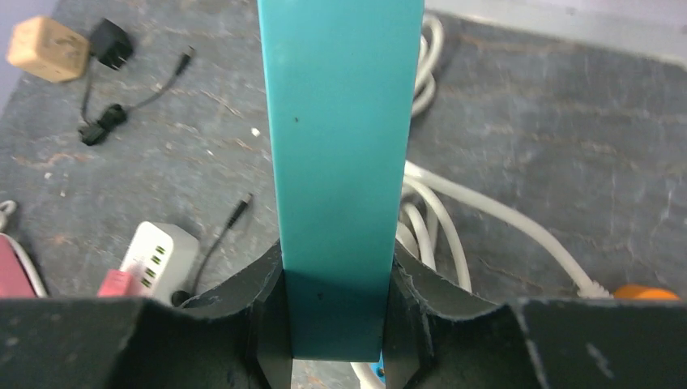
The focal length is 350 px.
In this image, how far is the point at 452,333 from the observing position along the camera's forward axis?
47 millimetres

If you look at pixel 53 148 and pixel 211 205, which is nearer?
pixel 211 205

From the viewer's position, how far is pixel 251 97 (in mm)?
334

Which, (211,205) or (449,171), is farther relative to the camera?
(211,205)

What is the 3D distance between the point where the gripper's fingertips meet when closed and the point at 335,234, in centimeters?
5.8

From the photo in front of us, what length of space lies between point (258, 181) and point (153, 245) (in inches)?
4.21

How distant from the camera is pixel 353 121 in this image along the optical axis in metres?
0.076

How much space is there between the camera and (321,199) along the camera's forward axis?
0.087m

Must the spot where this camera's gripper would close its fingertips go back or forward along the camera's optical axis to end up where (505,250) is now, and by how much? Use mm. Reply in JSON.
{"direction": "forward", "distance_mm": 75}

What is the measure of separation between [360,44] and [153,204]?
1.159ft

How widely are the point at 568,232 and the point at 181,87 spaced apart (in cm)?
37.8

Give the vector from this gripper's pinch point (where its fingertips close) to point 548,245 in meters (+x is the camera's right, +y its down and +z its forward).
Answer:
(0.113, 0.010, 0.039)

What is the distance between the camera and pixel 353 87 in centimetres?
7.3

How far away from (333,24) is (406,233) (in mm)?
194

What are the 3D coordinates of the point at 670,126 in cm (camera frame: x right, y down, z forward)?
(19.2, -4.1, 20.3)

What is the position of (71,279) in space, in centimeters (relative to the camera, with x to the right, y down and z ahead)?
(-30.2, 9.3, 38.8)

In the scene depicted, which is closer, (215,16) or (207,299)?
(207,299)

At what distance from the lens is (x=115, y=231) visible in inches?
14.74

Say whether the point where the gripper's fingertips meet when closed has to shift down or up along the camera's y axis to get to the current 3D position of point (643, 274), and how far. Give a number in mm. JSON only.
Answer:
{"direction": "down", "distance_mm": 27}

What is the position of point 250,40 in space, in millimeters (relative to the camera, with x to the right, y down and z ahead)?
(-91, -155, 349)

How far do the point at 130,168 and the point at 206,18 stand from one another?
186mm

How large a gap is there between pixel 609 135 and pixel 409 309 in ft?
0.703

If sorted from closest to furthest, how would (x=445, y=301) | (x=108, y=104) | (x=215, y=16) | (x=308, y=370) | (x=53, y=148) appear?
1. (x=445, y=301)
2. (x=308, y=370)
3. (x=215, y=16)
4. (x=108, y=104)
5. (x=53, y=148)

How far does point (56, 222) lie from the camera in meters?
0.420

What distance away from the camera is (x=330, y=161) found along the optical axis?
0.081 m

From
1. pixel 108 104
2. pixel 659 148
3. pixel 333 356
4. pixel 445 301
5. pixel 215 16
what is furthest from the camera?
pixel 108 104

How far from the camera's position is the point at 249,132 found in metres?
0.327
